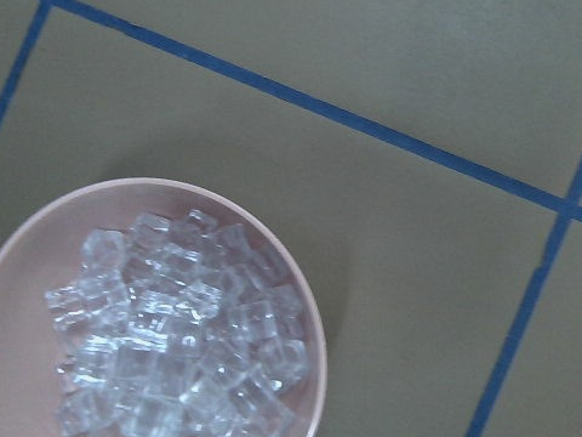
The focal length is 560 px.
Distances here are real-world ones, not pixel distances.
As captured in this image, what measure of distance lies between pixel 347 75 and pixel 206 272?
169 millimetres

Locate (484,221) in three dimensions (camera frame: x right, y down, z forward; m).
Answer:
(0.133, 0.002, 0.379)

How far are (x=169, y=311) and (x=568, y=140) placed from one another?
0.289 metres

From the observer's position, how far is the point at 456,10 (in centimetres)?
39.0

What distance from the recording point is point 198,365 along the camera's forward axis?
0.353 meters

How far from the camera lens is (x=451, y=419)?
0.376 meters

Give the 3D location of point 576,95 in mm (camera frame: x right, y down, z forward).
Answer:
(195, -84, 375)

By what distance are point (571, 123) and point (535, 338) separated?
14.8cm

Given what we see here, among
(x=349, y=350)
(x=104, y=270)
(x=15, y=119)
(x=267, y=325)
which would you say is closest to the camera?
(x=267, y=325)

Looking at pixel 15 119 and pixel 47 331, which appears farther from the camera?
pixel 15 119

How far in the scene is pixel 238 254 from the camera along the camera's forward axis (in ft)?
1.156

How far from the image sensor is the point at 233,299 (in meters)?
0.349

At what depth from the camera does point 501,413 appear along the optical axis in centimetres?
37.1

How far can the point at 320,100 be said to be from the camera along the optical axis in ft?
1.311

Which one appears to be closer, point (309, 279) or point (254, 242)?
point (254, 242)

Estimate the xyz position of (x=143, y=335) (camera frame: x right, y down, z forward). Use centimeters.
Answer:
(-9.3, 7.4, 35.9)

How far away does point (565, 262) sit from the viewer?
37.0cm

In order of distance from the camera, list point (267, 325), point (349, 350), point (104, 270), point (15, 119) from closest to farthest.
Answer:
point (267, 325)
point (104, 270)
point (349, 350)
point (15, 119)

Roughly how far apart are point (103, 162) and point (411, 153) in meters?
0.224

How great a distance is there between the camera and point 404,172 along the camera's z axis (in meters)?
0.389

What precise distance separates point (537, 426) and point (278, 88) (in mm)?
295

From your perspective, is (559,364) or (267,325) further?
(559,364)

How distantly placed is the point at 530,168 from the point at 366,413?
20.3 cm
